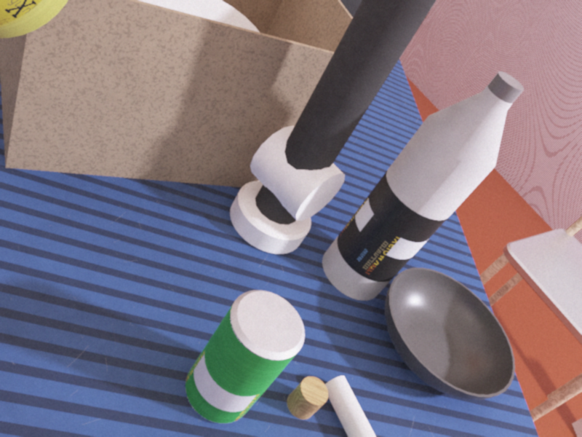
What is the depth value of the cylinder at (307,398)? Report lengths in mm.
Around 520 mm.
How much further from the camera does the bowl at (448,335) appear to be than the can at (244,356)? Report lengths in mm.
By about 291 mm.
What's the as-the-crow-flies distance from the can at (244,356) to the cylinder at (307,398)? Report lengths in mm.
Somewhere around 124 mm.
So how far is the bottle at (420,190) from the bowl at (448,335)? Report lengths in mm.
About 239 mm apart.
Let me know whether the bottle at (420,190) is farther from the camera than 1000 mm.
Nope
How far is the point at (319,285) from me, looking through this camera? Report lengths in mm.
Roughly 681 mm.
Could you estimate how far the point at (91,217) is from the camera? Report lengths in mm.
About 593 mm from the camera.
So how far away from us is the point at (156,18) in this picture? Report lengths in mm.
It's about 517 mm away.
